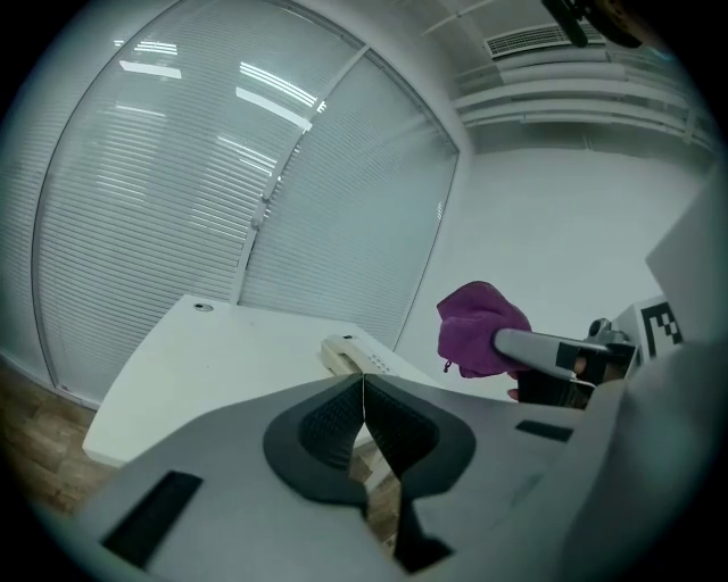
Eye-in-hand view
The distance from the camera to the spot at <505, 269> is 97.7 cm.
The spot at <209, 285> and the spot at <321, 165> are 68.0 cm apart.
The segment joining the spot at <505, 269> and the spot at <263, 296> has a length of 142.9 cm.
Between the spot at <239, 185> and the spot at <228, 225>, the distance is 15.5 cm.
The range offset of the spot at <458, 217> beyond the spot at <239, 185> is 79.5 cm.
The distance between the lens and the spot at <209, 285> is 52.1 cm.
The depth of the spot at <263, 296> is 67.2 cm.
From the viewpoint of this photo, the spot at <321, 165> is 65.2 cm away.
